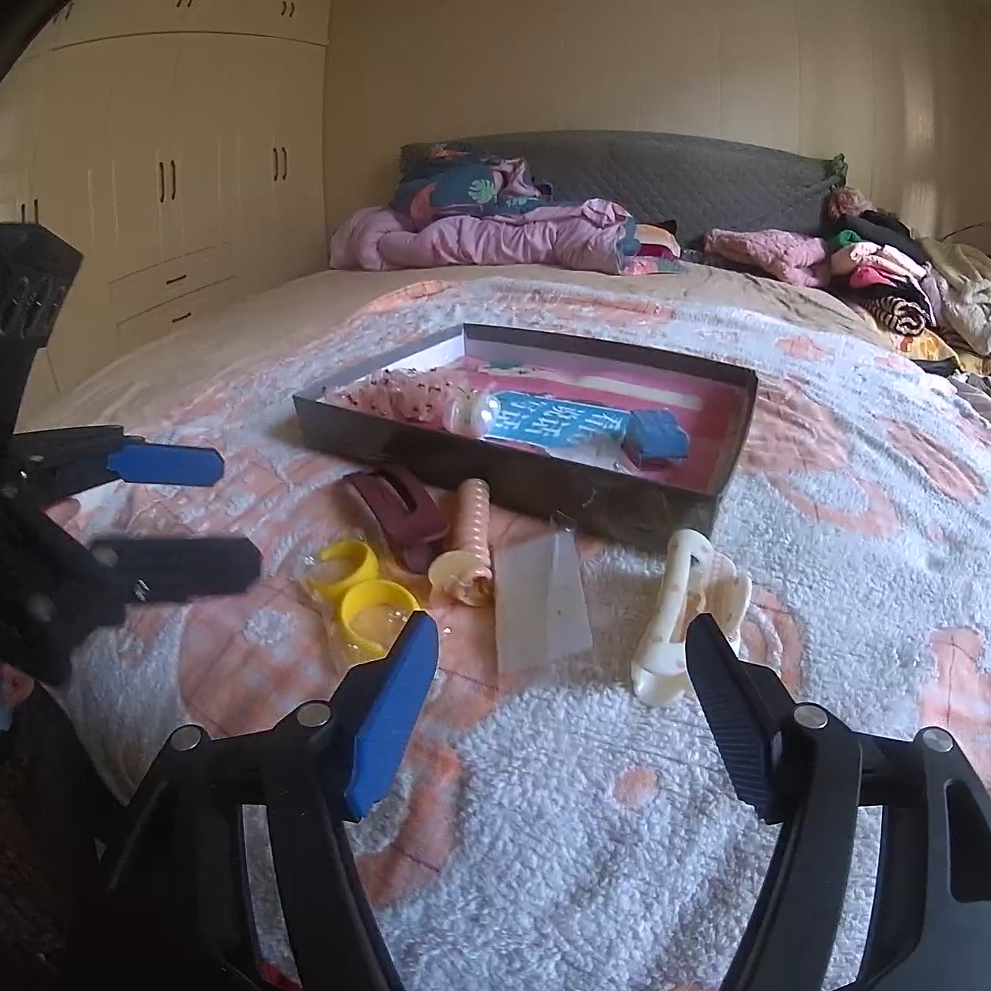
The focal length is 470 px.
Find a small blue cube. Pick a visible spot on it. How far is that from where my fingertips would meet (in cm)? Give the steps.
Where the fingertips would meet: at (565, 634), depth ≈ 12.9 cm
Small blue cube: at (653, 438), depth ≈ 27.8 cm
Forward = object depth − fingertip depth = 27.8 − 12.9 = 14.9 cm
Right of the fingertips ≈ 5.4 cm
Down from the fingertips ≈ -7.6 cm
Total distance = √(forward² + right² + down²) = √(14.9² + 5.4² + (-7.6)²) = 17.6 cm
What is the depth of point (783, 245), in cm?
133.5
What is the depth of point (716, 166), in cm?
156.5
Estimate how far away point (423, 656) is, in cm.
9.5
